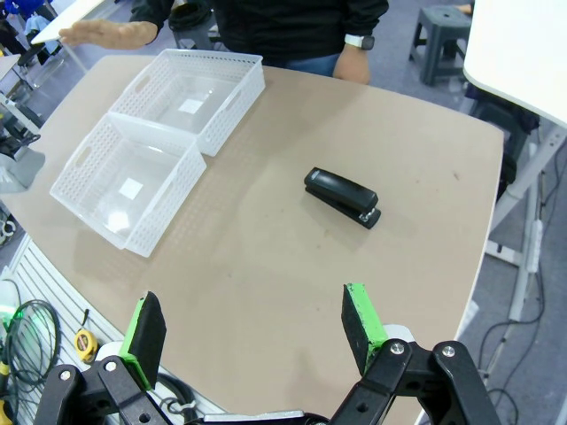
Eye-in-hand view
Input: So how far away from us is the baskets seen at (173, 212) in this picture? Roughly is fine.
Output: about 521 mm
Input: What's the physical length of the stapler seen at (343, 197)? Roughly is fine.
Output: about 118 mm
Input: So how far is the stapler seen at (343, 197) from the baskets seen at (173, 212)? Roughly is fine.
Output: about 282 mm
